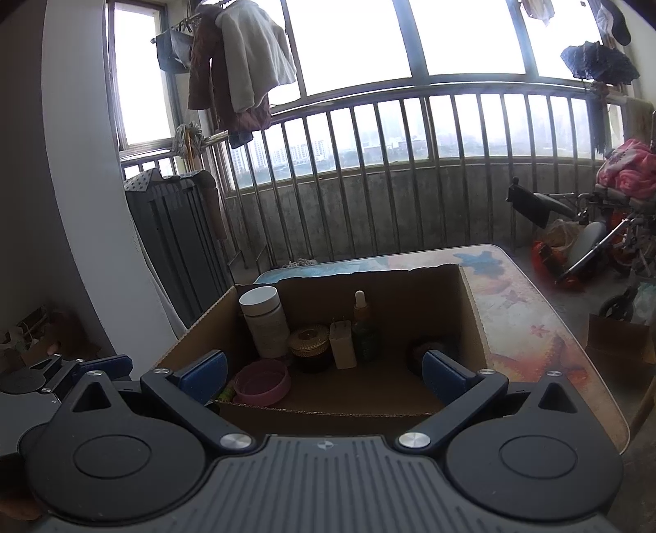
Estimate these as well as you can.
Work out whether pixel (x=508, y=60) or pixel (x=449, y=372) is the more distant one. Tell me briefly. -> I'd go with pixel (x=508, y=60).
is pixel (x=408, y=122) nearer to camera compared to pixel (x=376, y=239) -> yes
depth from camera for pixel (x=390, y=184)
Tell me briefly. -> I'd estimate 1.70m.
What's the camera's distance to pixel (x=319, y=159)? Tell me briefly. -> Approximately 1.76m.
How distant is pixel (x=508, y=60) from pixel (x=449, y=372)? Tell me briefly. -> Best guess: 2.00m.
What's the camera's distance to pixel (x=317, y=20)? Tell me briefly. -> Around 1.37m.
